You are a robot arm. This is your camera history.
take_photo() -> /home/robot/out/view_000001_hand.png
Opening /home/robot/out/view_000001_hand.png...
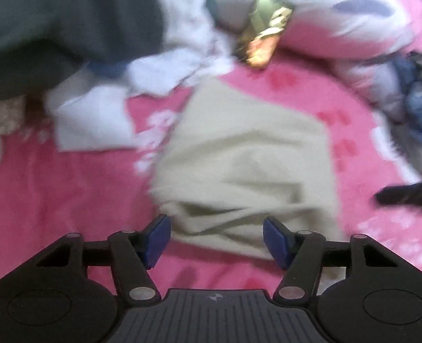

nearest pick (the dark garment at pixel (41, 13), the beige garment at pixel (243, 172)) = dark garment
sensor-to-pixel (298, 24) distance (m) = 0.415
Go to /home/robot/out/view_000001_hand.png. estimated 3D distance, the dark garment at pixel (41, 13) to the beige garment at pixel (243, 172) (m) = 0.244
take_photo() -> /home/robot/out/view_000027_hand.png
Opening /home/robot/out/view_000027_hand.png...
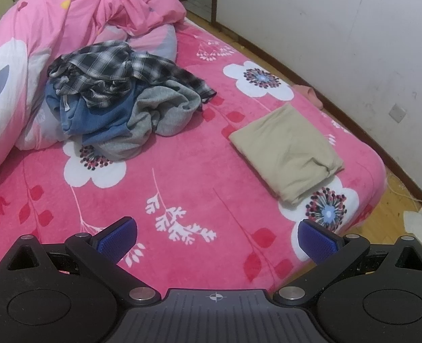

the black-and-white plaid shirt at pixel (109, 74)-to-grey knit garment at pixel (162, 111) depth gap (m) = 0.137
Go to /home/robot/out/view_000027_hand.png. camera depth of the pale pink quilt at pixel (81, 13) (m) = 0.627
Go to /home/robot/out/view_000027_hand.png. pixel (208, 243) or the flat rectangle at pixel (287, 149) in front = pixel (208, 243)
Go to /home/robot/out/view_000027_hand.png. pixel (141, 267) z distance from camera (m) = 0.476
